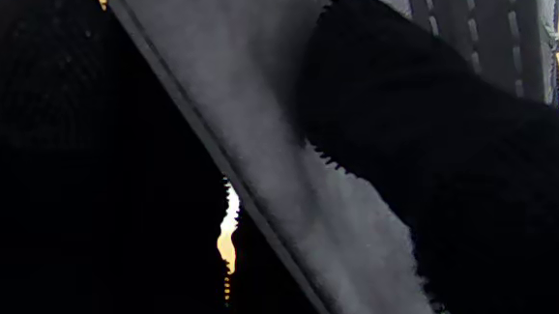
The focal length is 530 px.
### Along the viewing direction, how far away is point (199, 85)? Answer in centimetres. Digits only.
8.3

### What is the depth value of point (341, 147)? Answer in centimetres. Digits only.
8.4

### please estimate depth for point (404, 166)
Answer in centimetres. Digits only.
7.3

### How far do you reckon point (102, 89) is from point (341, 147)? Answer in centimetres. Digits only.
3.6

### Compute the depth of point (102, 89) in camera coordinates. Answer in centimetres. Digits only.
7.3

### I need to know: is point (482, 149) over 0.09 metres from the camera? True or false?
false

